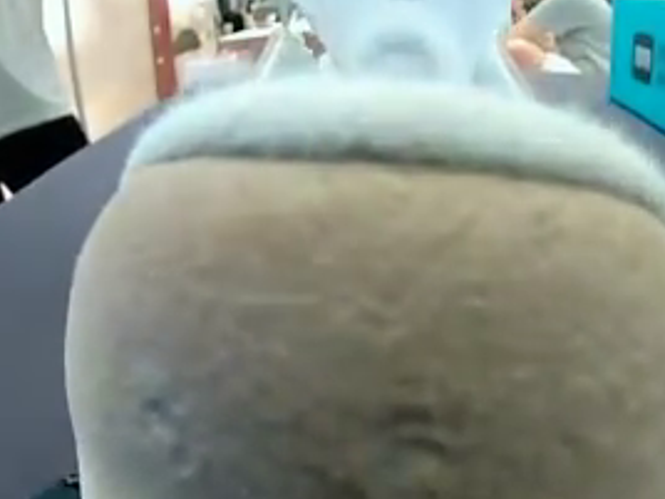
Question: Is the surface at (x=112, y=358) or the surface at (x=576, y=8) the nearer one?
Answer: That would be the surface at (x=112, y=358).

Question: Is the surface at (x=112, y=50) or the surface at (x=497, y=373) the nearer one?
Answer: That would be the surface at (x=497, y=373).

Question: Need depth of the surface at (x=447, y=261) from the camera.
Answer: The depth is 4.6 centimetres.

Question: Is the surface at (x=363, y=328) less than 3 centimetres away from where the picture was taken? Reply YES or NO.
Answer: NO

